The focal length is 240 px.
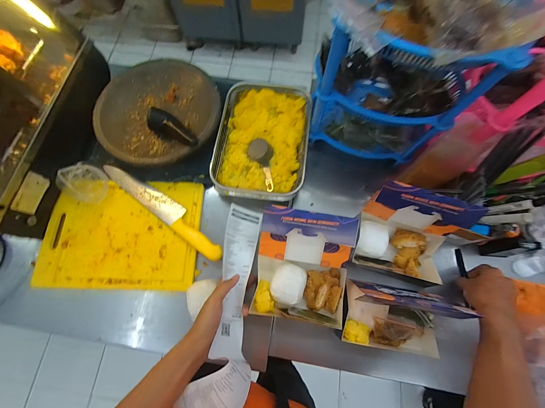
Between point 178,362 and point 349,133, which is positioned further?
point 349,133

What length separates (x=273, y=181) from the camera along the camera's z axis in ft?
1.871

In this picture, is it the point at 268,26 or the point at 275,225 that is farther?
the point at 268,26

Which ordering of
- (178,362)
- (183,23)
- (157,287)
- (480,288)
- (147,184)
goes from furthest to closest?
1. (183,23)
2. (147,184)
3. (157,287)
4. (480,288)
5. (178,362)

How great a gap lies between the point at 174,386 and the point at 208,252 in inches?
9.19

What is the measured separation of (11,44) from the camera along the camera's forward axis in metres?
0.450

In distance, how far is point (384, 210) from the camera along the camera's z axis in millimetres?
493

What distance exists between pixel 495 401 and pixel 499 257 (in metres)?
0.325

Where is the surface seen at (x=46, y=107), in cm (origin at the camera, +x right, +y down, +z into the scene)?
(-46.4, -19.8, 49.9)

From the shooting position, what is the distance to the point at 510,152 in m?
0.394

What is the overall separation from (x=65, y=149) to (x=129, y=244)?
26.3 cm

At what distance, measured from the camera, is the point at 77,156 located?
58.0 centimetres

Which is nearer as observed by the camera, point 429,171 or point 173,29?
point 429,171

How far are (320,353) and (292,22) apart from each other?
171.0 centimetres

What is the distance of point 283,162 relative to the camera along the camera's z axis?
22.04 inches

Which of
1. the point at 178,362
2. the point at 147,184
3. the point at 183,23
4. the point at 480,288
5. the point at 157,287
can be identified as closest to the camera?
the point at 178,362

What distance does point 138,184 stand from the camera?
1.891ft

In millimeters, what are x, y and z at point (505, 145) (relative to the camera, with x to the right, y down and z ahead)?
(374, -93, 389)

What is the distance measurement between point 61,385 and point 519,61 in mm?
1878

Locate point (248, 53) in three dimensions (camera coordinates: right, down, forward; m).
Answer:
(-0.162, -1.032, 1.663)

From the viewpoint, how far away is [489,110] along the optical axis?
40.9 centimetres

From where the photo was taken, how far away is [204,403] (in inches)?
13.72

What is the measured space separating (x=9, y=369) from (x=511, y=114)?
2093mm
